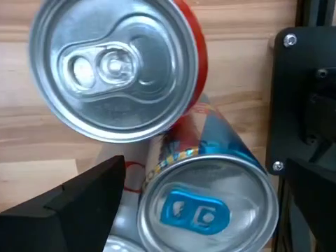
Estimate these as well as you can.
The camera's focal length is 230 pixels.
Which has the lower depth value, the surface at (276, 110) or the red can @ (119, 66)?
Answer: The red can @ (119, 66) is closer to the camera.
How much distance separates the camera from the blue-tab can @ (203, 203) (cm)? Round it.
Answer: It's about 8 centimetres away.
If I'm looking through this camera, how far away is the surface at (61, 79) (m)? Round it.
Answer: The surface at (61, 79) sits about 0.08 metres away.
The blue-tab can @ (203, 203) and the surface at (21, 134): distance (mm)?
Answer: About 199 millimetres apart.
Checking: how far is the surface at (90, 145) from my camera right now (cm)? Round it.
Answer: I'd estimate 22 centimetres.
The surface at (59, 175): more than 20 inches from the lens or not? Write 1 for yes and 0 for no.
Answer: 0
